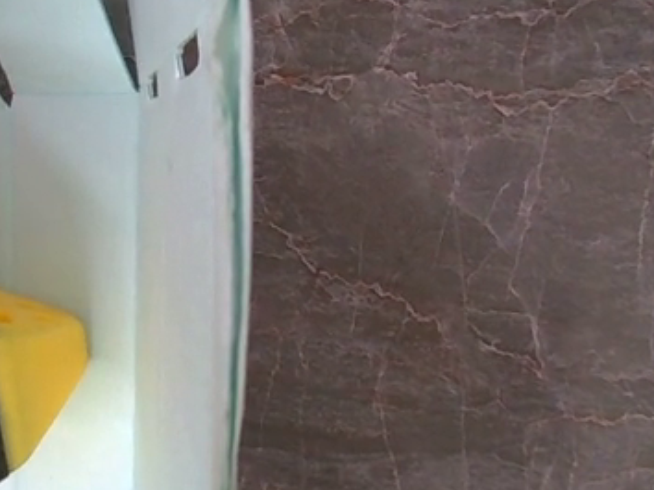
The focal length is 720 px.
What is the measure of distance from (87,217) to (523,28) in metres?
0.115

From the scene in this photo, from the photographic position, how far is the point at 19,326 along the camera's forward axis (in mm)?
160

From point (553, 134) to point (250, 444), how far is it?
0.104 m

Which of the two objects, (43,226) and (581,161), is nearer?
(581,161)

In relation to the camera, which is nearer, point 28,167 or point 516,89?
point 516,89

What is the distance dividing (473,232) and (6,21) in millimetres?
126

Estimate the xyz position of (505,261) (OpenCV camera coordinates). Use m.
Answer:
(0.040, 0.004, 0.173)

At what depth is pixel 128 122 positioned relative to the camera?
0.186m

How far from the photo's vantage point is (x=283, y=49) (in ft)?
0.589

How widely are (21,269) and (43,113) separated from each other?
0.043m

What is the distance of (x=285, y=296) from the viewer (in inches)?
7.16

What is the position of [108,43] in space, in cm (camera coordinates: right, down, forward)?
(-5.4, -5.0, 17.8)

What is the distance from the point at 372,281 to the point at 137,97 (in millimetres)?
76

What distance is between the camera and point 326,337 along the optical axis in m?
0.181

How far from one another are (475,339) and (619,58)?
68mm

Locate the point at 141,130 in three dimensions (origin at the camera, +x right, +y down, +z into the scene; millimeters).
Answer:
(-47, -29, 183)

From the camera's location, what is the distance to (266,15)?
18.0 cm

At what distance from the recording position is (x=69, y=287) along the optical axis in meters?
0.191

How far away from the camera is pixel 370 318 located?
0.586 ft

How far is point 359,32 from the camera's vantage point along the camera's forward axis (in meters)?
0.176
